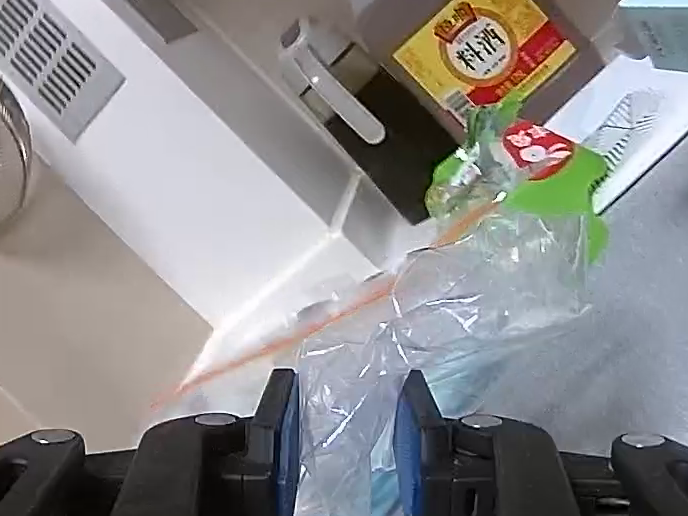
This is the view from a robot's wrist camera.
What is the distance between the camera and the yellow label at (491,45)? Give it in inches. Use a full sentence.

The z-distance from the camera to the yellow label at (491,45) is 21.4 inches.

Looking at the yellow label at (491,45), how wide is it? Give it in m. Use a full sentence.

The yellow label at (491,45) is approximately 0.107 meters in width.

